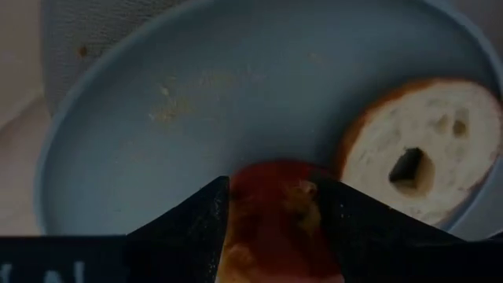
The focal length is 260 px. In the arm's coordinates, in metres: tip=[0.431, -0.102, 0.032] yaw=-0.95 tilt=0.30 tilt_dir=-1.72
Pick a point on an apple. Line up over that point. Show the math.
Apple: pixel (270, 208)
Spot straight below the gripper: (277, 188)
Error right in the picture ≈ -0.004 m
Error up in the picture ≈ -0.004 m
Picture right, in the arm's axes = (cos(yaw), sin(yaw)) = (cos(-0.95), sin(-0.95)) = (0.582, -0.813)
Picture up, in the arm's axes = (-sin(yaw), cos(yaw)) = (0.813, 0.582)
Move = error right × picture right + error up × picture up = -0.004 × (0.582, -0.813) + (-0.004) × (0.813, 0.582) = (-0.006, 0.001) m
New position = tip + move = (0.431, -0.102) + (-0.006, 0.001) = (0.425, -0.101) m
Distance to move = √((-0.006)² + 0.001²) = 0.006 m
Lined up before moving (within 0.02 m)? 0.006 < 0.02, so yes
